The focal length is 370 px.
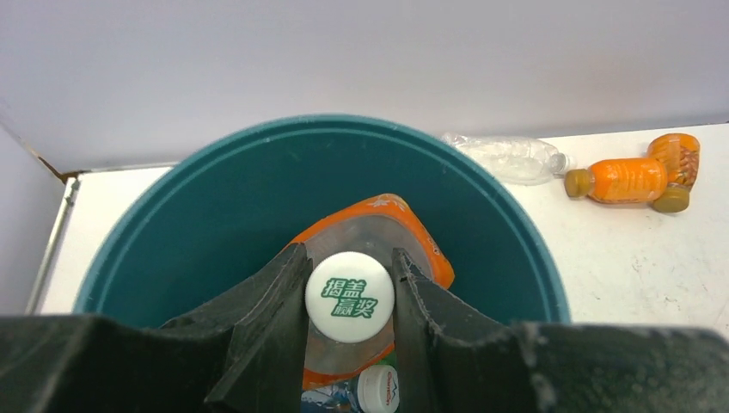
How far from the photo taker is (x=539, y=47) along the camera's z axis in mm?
472

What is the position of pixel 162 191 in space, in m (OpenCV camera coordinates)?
(-0.117, -0.012, 0.216)

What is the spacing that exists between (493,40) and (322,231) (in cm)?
39.8

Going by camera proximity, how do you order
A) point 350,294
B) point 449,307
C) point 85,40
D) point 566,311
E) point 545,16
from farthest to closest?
1. point 545,16
2. point 85,40
3. point 566,311
4. point 350,294
5. point 449,307

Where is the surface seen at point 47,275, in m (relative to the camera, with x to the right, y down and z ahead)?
(-0.401, 0.082, 0.468)

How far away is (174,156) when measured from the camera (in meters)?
0.56

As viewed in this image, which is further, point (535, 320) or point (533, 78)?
point (533, 78)

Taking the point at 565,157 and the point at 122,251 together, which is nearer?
the point at 122,251

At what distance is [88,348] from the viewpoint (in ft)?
0.11

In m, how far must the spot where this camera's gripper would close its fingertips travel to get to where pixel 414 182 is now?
0.12

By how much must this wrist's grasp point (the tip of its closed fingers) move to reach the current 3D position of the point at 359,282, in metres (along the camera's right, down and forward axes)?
(0.004, 0.005, -0.036)

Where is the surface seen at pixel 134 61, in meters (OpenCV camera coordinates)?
(-0.256, -0.168, 0.413)

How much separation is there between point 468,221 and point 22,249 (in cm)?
56.5

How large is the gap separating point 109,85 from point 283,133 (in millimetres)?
327

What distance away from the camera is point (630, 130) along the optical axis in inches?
25.42

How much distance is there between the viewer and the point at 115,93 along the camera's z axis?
17.55 inches

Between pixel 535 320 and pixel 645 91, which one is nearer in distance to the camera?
pixel 535 320

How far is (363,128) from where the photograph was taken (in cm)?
25.0

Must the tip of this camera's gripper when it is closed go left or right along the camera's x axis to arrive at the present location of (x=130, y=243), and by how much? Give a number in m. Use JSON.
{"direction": "left", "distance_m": 0.124}

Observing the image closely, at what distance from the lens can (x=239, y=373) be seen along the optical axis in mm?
64

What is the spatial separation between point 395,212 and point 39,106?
0.50 m

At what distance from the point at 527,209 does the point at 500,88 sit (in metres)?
0.18

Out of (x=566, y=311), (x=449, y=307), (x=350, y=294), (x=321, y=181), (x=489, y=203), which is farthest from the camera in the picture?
(x=321, y=181)

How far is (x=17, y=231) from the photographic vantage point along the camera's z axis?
0.47m

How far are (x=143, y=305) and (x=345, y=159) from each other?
15.7 cm

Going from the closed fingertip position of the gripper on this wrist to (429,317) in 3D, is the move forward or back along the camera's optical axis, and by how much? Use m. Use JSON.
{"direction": "back", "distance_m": 0.071}

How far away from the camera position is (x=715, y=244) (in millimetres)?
523
